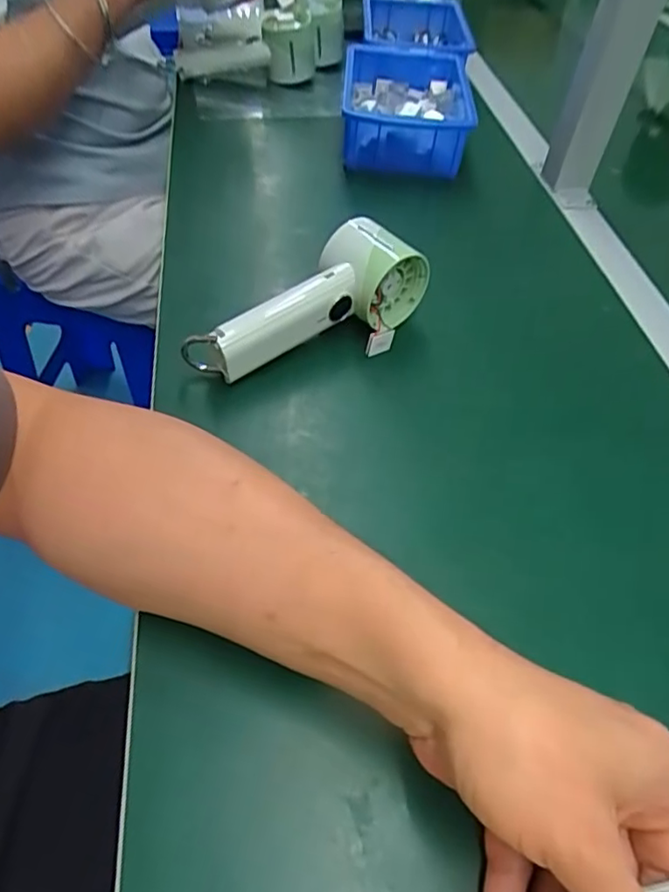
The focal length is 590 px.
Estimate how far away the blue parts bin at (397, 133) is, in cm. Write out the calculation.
Opposite edges: (341, 109), (476, 110)
True size ≈ 15.5 cm
Size in the image = √((476 - 341)² + (110 - 109)²) = 135 px
Distance = focal length · true size / size in the image = 590 · 15.5 / 135 = 67.7 cm
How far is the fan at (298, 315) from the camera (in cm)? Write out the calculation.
Opposite edges: (228, 385), (413, 248)
True size ≈ 16.8 cm
Size in the image = √((413 - 228)² + (385 - 248)²) = 230 px
Distance = focal length · true size / size in the image = 590 · 16.8 / 230 = 43.1 cm
